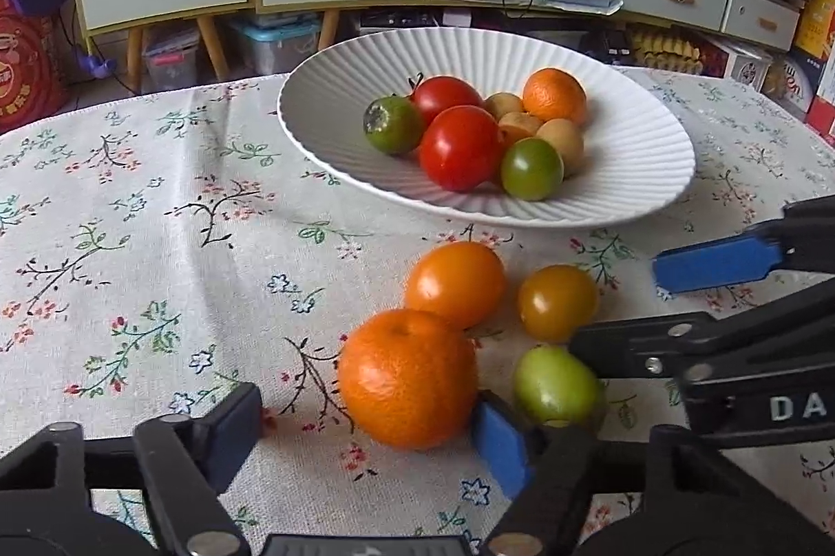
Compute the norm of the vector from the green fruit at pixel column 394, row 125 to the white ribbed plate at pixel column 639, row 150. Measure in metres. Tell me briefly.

About 0.129 m.

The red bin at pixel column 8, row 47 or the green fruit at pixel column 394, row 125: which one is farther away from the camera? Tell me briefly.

The red bin is further.

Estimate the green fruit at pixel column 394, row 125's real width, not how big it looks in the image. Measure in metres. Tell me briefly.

Probably around 0.027 m.

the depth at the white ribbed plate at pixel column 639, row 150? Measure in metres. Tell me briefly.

It's roughly 0.233 m from the lens.

